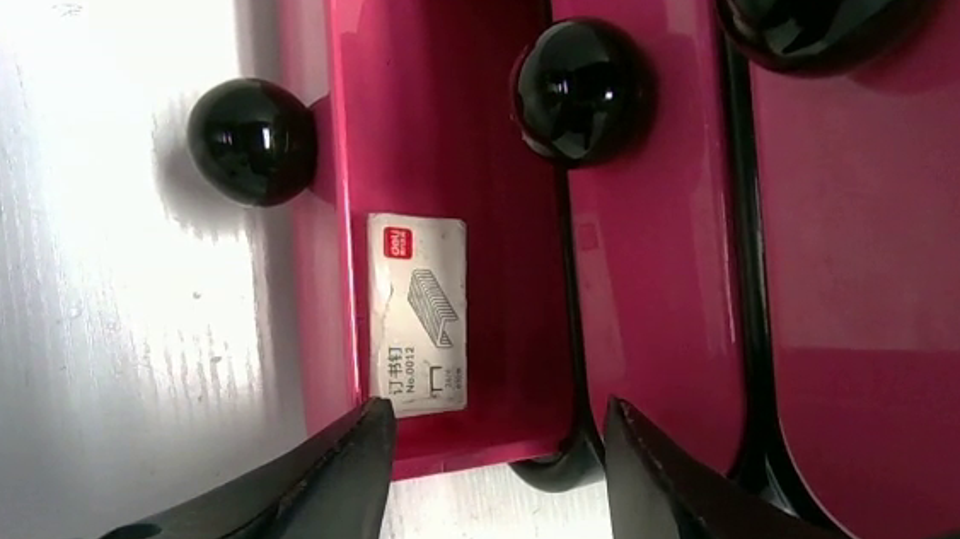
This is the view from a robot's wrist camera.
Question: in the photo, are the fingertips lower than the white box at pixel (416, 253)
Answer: yes

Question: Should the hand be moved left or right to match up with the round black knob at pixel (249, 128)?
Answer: left

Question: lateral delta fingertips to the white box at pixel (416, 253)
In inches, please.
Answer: left: 0.9

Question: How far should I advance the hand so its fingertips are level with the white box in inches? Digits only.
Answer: 2.1

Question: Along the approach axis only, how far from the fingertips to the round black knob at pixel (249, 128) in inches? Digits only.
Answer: 2.1

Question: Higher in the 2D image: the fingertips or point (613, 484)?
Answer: the fingertips

